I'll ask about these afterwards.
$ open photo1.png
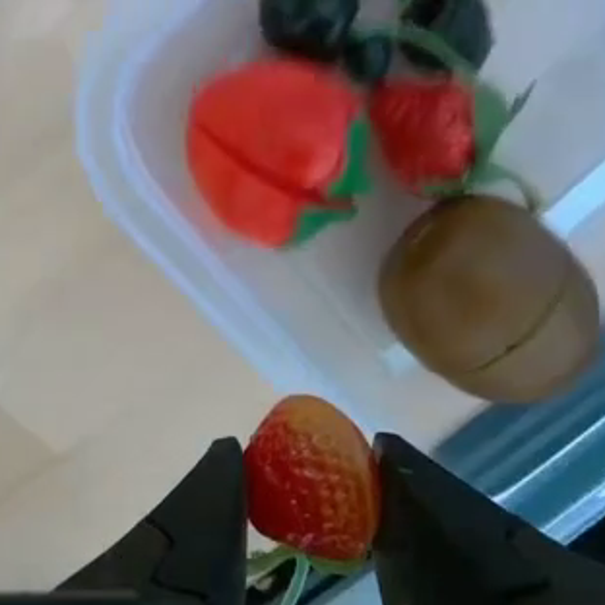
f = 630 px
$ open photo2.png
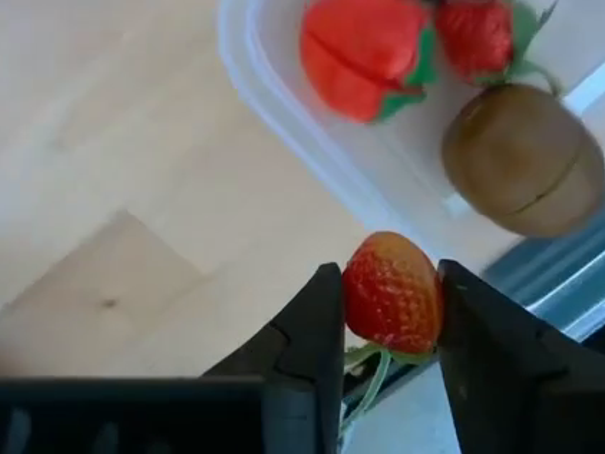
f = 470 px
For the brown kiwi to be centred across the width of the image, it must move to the left.
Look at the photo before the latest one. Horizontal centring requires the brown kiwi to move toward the left.
